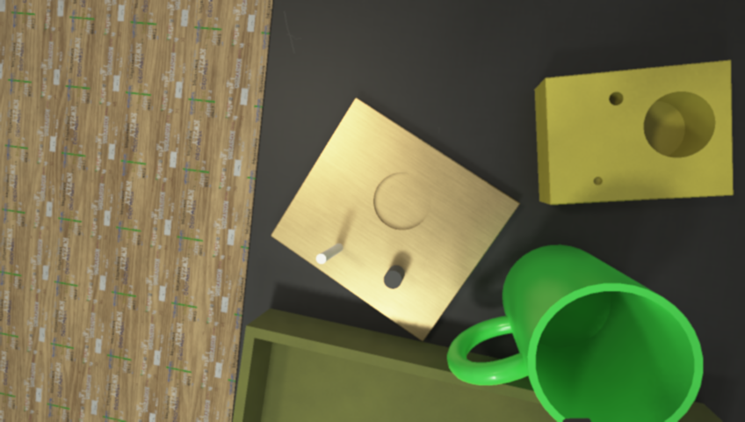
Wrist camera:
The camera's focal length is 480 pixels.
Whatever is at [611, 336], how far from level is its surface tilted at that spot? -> approximately 90 deg
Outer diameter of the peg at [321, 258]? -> approximately 0.2 inches
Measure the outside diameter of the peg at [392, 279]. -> approximately 0.4 inches
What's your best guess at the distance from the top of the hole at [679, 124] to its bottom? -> approximately 1.3 inches
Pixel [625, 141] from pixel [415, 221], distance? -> approximately 4.9 inches
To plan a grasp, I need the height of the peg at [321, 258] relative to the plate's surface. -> approximately 1.6 inches
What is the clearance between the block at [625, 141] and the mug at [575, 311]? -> approximately 1.1 inches
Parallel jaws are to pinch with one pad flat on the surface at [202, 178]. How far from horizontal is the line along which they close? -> approximately 90 deg
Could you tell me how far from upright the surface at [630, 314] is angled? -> approximately 0 deg
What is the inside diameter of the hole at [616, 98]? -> approximately 0.3 inches
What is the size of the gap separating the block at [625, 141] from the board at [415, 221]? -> approximately 0.5 inches
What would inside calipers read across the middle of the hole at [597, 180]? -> approximately 0.2 inches
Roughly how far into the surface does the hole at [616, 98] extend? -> approximately 0.5 inches
